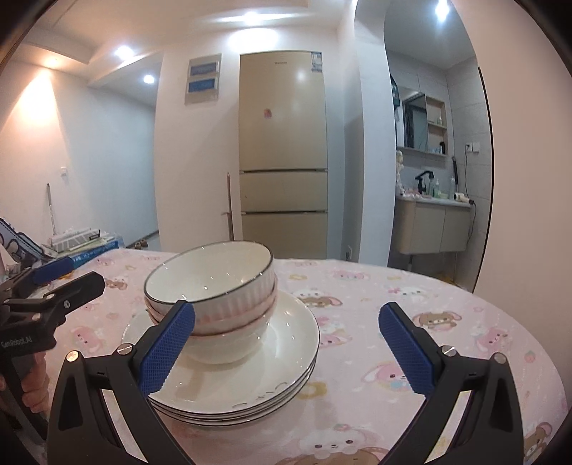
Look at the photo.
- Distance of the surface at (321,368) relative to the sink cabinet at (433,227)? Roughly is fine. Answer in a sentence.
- It's about 161 cm.
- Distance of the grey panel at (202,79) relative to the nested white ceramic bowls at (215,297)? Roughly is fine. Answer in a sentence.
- It's about 205 cm.
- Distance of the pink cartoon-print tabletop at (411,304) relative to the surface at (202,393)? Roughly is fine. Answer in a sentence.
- It's about 32 cm.
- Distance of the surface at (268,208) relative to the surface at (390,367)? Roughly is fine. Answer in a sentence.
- It's about 116 cm.
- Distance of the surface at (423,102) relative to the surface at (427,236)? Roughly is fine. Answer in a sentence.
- It's about 127 cm.
